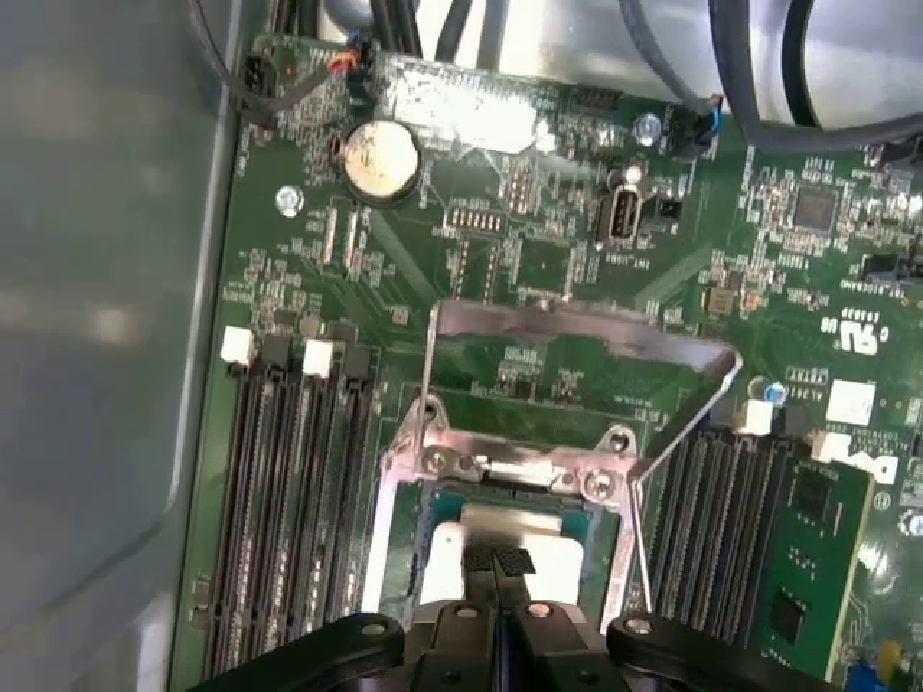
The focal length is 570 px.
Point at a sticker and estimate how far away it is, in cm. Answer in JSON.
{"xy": [851, 404], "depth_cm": 16.9}
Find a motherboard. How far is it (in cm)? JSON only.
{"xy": [421, 191], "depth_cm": 16.1}
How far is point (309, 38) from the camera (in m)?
0.157
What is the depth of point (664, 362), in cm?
16.6
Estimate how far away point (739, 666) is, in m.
0.090
